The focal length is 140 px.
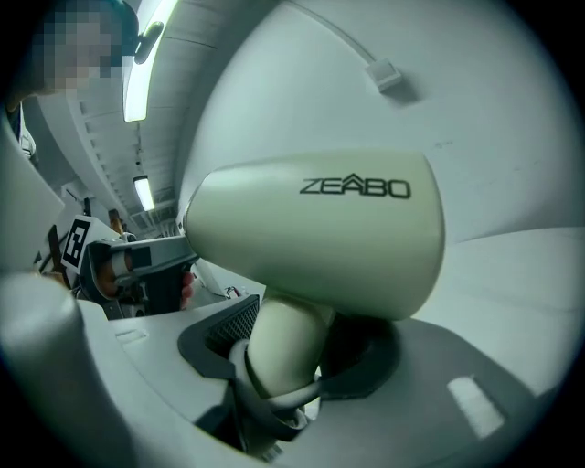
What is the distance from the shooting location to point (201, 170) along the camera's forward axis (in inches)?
44.16

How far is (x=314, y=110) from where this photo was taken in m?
0.401

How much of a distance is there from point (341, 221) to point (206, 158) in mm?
1373

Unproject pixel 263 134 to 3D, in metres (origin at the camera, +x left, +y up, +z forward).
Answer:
(0.143, 0.471, 0.577)

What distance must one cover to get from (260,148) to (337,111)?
1.322ft

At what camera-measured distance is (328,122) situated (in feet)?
1.302

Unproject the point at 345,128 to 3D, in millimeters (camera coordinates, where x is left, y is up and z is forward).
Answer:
(-171, 340, 373)

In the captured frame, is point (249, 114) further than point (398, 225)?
Yes

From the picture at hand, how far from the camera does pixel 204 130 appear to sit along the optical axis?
880mm

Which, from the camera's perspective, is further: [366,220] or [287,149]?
[287,149]

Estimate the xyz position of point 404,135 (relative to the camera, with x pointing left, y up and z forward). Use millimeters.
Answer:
(-317, 276, 282)

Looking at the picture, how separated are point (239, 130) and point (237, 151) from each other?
0.126 metres

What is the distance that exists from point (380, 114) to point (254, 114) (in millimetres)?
580

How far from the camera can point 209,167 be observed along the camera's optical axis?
1.002 m

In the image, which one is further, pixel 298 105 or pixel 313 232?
pixel 298 105

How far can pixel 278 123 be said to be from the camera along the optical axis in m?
0.509

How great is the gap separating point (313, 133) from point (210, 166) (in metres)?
0.962

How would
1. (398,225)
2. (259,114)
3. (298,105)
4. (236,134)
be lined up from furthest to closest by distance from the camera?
1. (236,134)
2. (259,114)
3. (298,105)
4. (398,225)

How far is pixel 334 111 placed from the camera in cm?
36.9

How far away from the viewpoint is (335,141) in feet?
1.354

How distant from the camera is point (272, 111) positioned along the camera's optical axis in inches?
19.60

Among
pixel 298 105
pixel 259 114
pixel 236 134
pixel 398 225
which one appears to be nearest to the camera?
pixel 398 225

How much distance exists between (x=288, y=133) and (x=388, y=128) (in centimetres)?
37.8
